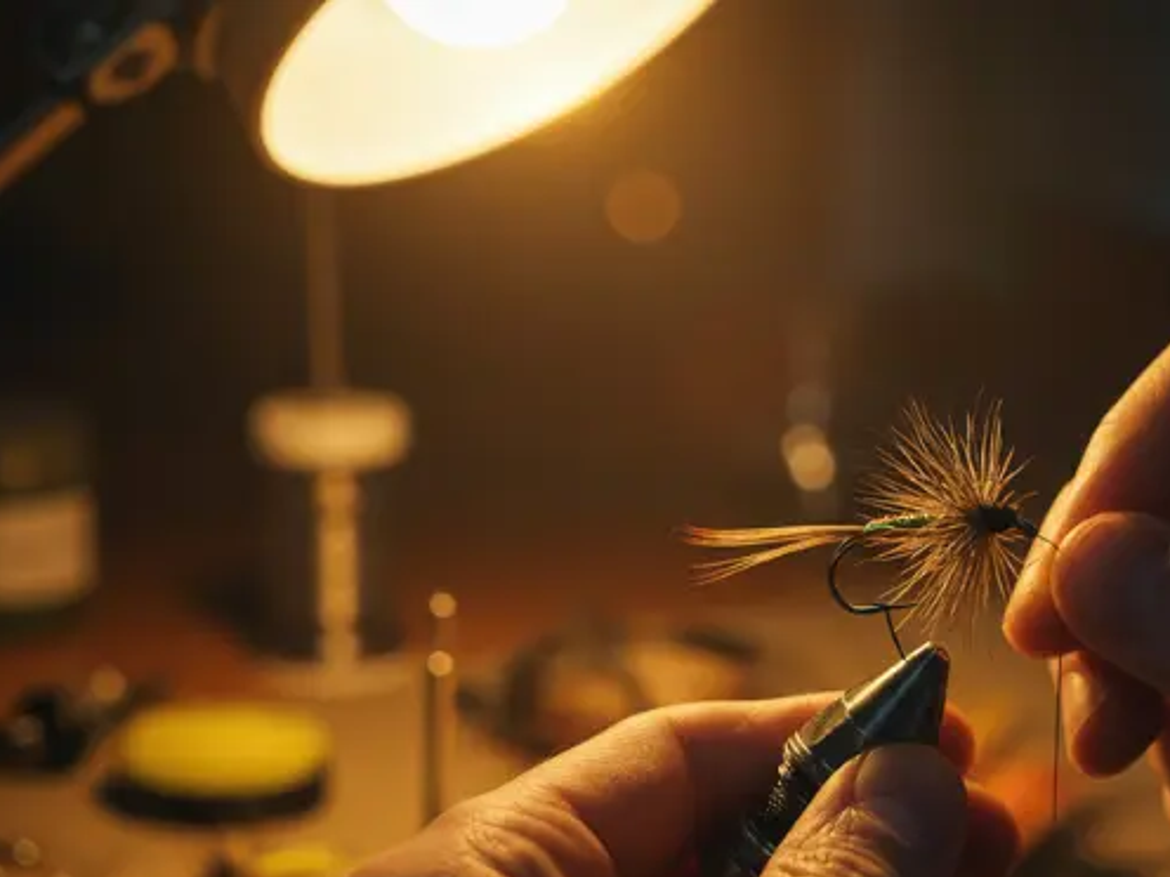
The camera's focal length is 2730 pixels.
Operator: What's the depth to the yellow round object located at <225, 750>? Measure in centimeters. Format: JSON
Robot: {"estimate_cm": 70.5}
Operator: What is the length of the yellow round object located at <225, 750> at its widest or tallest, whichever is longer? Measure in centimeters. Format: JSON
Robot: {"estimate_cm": 5.3}
